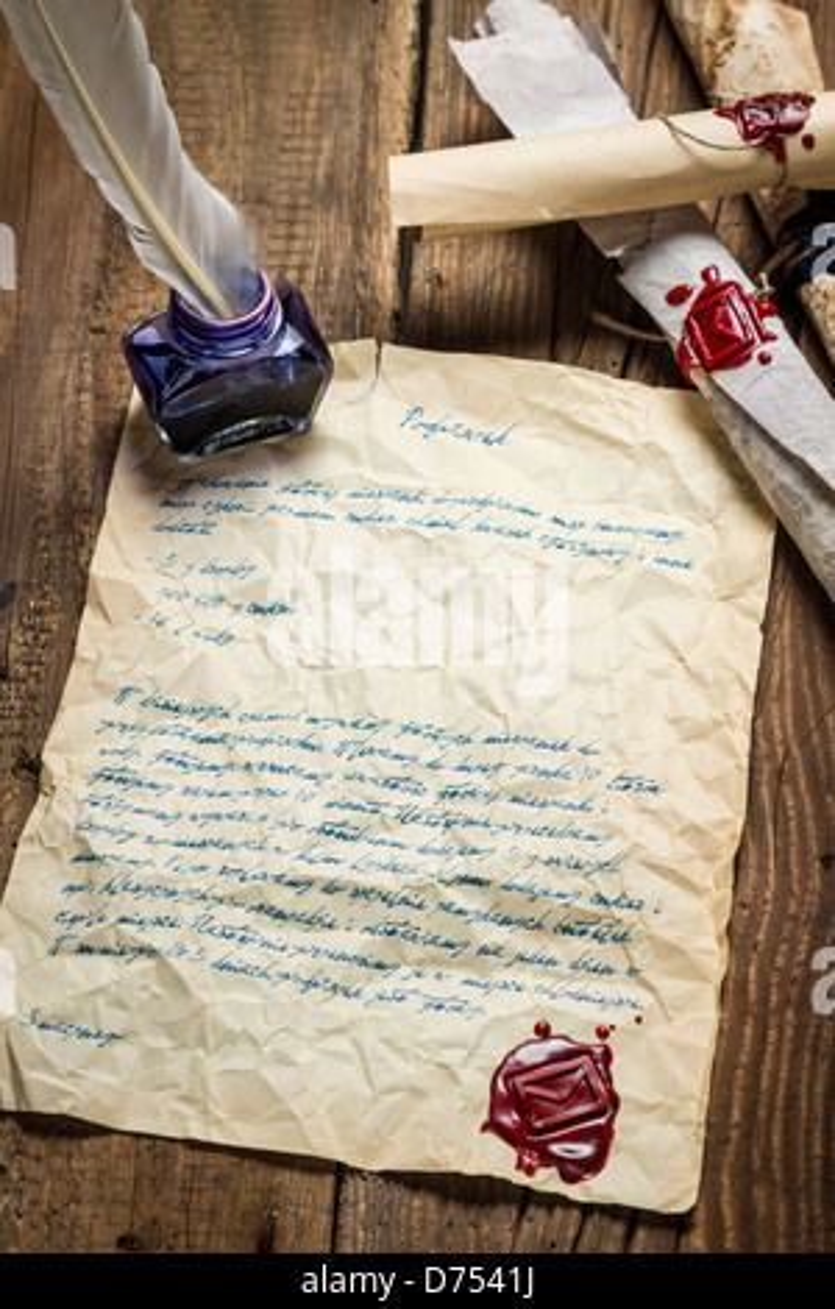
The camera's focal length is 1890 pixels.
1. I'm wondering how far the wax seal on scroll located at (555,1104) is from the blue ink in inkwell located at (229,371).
237 mm
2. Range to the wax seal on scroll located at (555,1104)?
554 mm
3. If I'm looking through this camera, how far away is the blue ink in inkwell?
560 mm
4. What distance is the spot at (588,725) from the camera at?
573 mm
